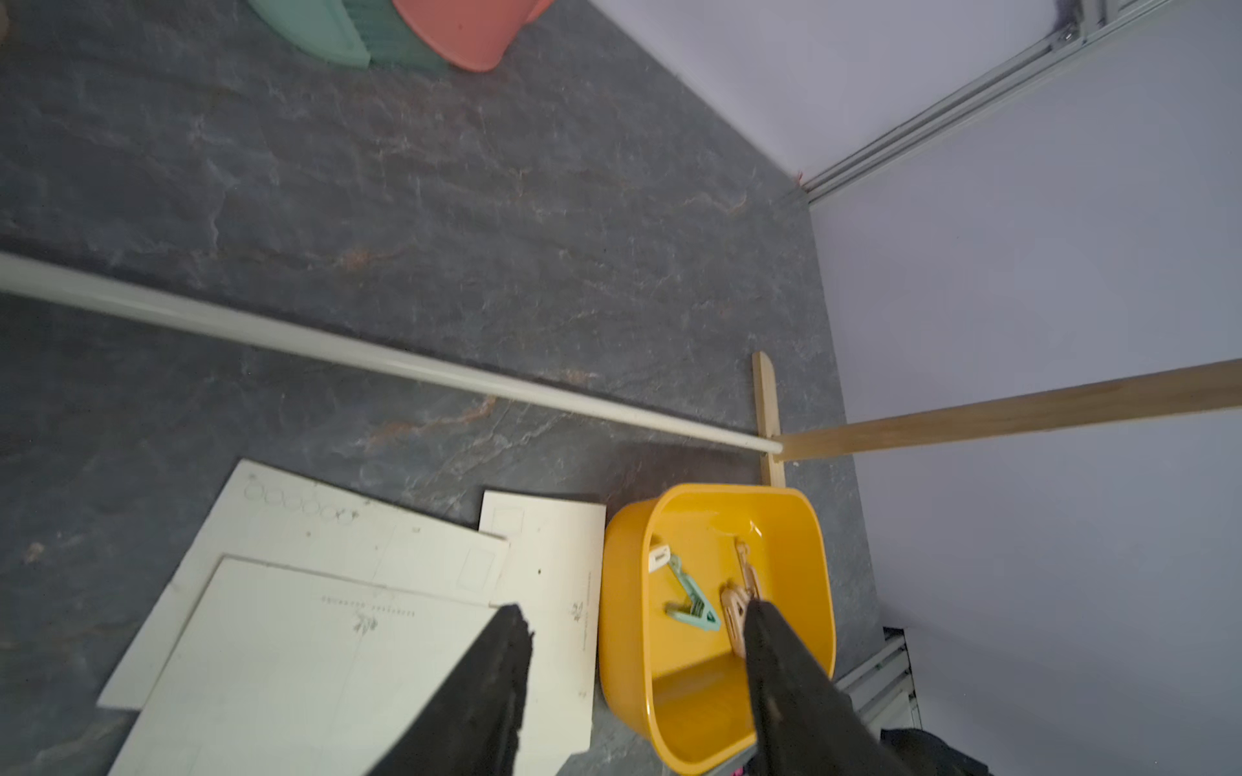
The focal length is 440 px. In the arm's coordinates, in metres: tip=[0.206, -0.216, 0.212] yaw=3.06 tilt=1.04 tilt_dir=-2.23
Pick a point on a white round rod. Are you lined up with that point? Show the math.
White round rod: at (403, 359)
Where the gripper would land, going straight down: (626, 628)
Error right in the image ≈ -0.009 m
Error up in the image ≈ 0.110 m
Image right, in the arm's axes = (cos(yaw), sin(yaw)) = (cos(3.06), sin(3.06)) = (-0.997, 0.082)
Image up, in the arm's axes = (-sin(yaw), cos(yaw)) = (-0.082, -0.997)
Move = error right × image right + error up × image up = -0.009 × (-0.997, 0.082) + 0.110 × (-0.082, -0.997) = (0.000, -0.110) m
New position = tip + move = (0.206, -0.216) + (0.000, -0.110) = (0.206, -0.326) m
Length of the move = √(0.000² + (-0.110)²) = 0.110 m
Lined up (within 0.02 m)? 0.110 ≥ 0.02, so no
